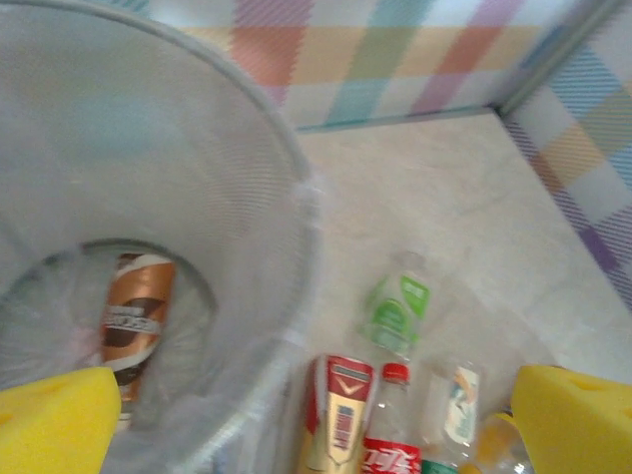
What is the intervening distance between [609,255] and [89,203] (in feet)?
2.752

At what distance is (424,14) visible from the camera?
20.41 inches

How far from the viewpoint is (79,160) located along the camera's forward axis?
0.303 meters

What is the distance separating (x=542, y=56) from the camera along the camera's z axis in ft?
2.356

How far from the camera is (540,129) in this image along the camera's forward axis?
2.577ft

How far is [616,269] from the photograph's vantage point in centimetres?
72.1

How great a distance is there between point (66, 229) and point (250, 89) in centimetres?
25.7

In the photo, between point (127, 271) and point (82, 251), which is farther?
point (82, 251)

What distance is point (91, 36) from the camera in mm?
230

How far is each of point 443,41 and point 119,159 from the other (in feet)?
1.629

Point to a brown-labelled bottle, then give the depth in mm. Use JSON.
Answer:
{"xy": [138, 318], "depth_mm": 364}

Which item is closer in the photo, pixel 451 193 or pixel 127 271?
pixel 127 271

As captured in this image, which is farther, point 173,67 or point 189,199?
point 189,199

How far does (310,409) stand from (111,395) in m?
0.317

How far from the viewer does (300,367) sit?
435mm

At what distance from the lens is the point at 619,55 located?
2.128 ft

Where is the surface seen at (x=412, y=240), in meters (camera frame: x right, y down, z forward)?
(0.140, 0.004, 0.575)

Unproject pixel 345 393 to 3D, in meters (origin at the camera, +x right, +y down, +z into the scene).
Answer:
(0.028, 0.151, 0.379)

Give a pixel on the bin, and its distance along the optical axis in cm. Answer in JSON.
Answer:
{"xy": [198, 177], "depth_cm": 30.7}
